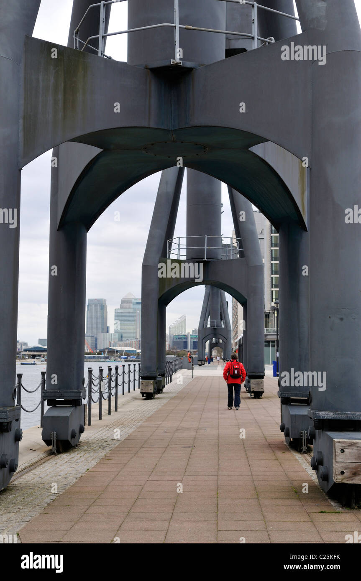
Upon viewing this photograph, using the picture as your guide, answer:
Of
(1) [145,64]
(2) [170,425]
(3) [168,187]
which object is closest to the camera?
(1) [145,64]

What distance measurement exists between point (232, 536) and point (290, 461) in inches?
163

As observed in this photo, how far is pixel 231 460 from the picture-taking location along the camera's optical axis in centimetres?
953

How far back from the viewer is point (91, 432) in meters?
13.1

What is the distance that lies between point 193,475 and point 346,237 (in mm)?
3869

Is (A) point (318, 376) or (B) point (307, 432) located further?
(B) point (307, 432)

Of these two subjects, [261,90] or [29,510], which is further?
[261,90]

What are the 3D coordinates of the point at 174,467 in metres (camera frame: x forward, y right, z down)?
(8.95, -0.09, 2.62)

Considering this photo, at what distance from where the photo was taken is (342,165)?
709 cm

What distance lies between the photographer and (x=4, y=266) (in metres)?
7.29

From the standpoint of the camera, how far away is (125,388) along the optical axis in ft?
126

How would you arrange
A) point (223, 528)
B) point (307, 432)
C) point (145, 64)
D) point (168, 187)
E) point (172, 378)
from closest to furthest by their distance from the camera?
point (223, 528)
point (145, 64)
point (307, 432)
point (168, 187)
point (172, 378)

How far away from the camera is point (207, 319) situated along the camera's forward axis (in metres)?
61.9

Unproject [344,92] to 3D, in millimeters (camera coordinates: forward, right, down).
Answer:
(7125, 1921, -2326)

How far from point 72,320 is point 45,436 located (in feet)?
6.78

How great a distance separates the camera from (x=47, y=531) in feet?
18.5

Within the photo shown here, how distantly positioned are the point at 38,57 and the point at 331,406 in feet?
18.6

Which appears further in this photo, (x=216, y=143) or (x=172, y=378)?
(x=172, y=378)

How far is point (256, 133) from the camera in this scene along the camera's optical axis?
313 inches

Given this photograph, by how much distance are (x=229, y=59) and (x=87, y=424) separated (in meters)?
9.49

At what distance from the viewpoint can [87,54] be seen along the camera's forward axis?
804cm

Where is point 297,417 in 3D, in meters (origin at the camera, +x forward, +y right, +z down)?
(10.08, 1.94, 2.12)

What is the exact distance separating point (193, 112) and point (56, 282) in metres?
4.17
